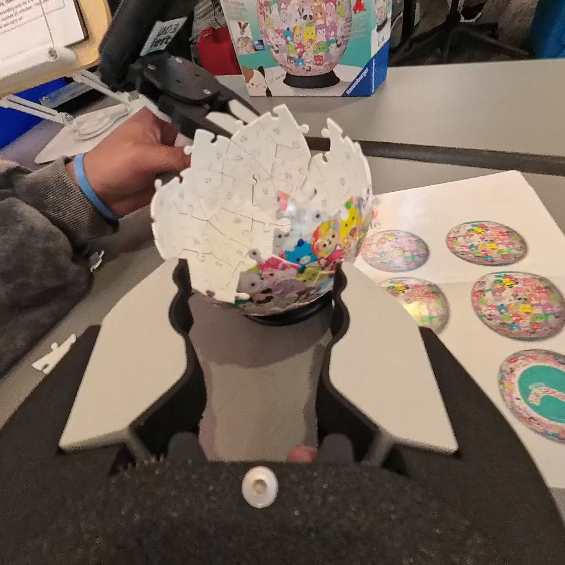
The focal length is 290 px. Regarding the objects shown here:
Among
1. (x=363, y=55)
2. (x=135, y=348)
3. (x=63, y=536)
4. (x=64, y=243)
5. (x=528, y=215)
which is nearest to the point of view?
(x=63, y=536)

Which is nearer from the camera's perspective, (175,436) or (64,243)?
(175,436)

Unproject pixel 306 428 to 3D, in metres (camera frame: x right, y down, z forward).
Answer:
(0.013, 0.085, 0.169)

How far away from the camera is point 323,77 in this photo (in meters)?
0.372

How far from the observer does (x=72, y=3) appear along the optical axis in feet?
1.091

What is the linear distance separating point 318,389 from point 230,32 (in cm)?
47.5

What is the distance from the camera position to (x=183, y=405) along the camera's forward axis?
6.7cm

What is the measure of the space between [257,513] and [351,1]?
16.15 inches

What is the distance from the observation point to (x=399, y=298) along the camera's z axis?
0.653 ft

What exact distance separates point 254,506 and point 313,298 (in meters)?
0.125

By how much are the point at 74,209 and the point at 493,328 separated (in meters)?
0.330

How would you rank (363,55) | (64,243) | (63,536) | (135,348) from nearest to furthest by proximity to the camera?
(63,536) < (135,348) < (64,243) < (363,55)

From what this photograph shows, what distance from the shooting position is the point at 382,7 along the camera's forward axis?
310 millimetres

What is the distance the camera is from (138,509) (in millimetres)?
44

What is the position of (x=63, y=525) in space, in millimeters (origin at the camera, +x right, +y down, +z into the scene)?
(-33, 37, 42)

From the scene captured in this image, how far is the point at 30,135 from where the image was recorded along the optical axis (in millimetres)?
619

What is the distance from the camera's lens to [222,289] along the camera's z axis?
153 millimetres

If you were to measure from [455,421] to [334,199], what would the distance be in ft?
0.498

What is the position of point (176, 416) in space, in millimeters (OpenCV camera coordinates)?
(-25, 31, 66)

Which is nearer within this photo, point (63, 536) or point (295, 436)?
point (63, 536)

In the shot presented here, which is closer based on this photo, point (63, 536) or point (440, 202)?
point (63, 536)

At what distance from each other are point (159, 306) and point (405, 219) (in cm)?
21.0

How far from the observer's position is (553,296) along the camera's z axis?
18.1cm
